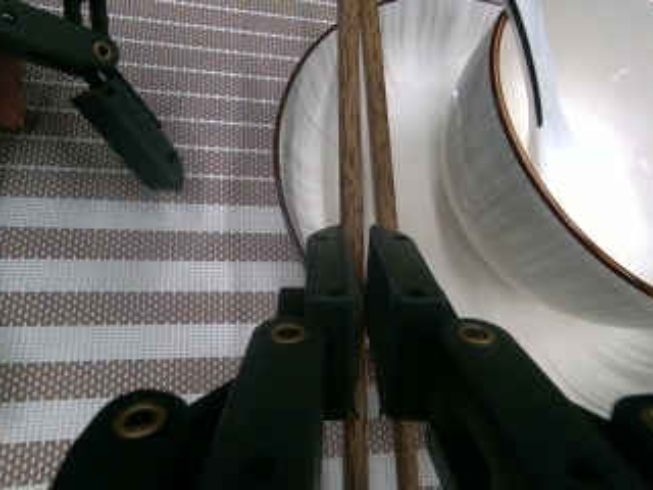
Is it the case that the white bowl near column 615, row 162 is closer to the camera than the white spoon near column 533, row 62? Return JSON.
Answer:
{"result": false}
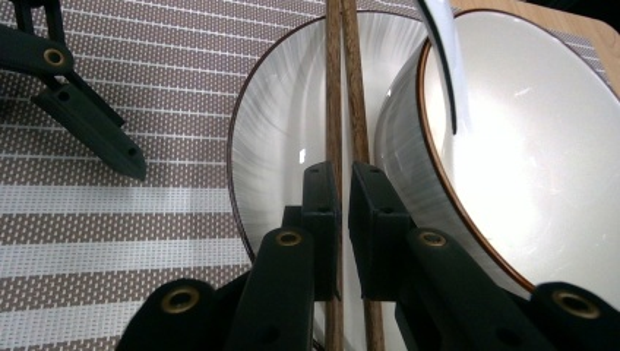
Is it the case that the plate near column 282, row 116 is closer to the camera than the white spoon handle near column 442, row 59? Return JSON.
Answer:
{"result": false}
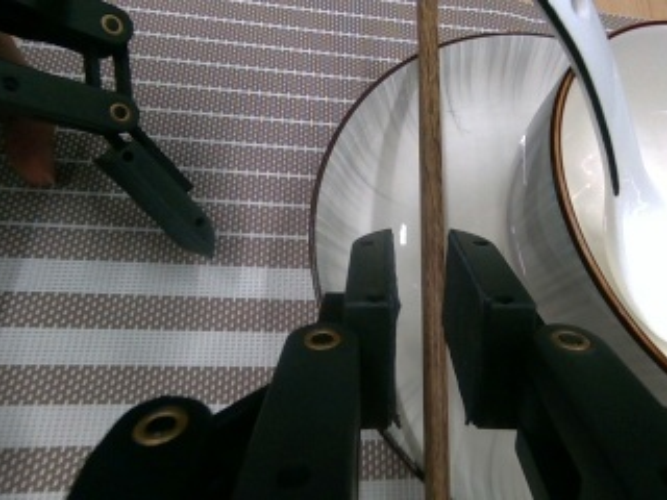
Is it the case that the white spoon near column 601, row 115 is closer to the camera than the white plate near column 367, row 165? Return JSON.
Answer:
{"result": true}
